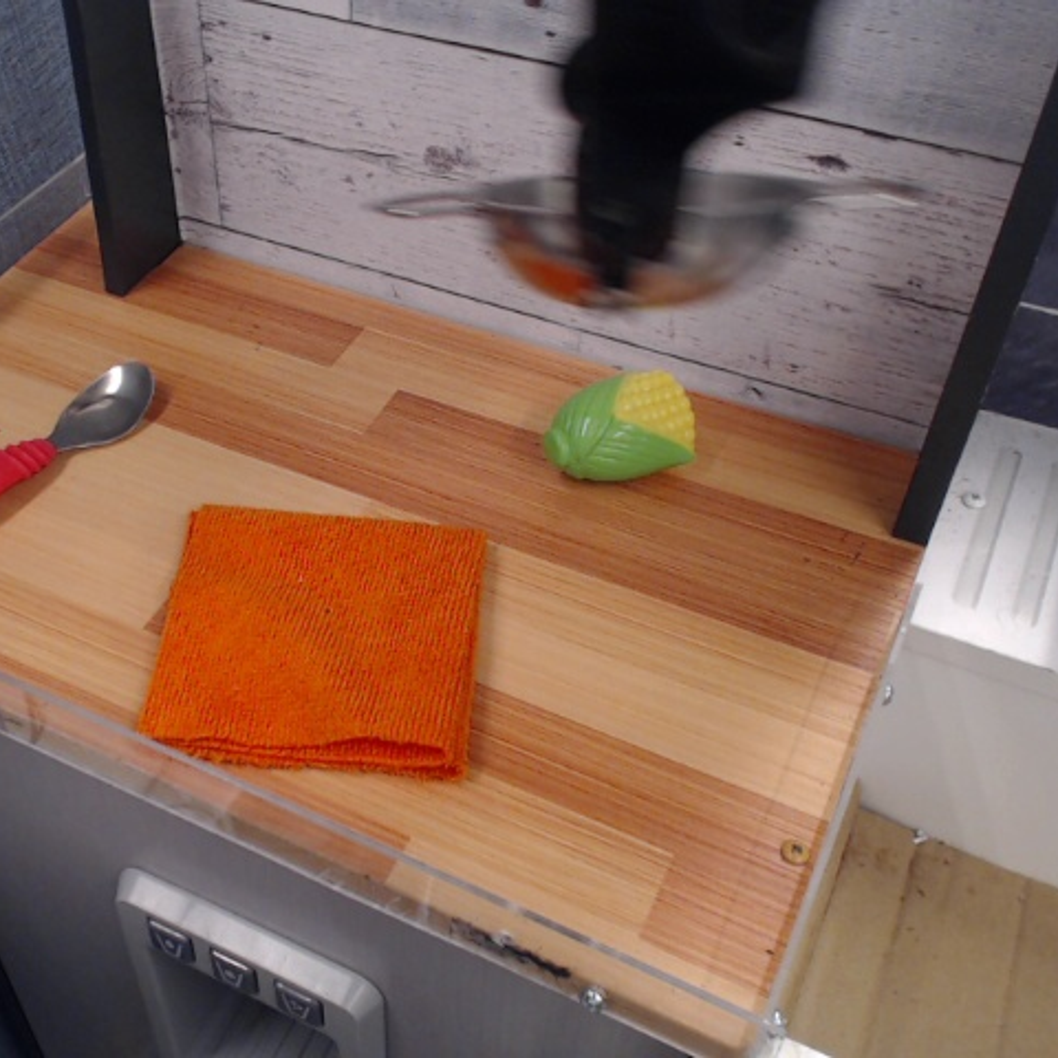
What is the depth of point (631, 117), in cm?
27.5
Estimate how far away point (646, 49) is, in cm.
26.6
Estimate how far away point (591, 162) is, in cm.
27.2
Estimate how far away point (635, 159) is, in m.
0.271
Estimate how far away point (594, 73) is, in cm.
27.5
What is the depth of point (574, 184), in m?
0.298
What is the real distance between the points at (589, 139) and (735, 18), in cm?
3.6
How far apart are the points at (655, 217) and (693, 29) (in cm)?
5.2
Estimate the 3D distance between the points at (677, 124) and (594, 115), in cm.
1.7
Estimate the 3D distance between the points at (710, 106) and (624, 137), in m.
0.019
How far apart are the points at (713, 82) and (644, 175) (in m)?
0.025
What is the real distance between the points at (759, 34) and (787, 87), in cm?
1.6
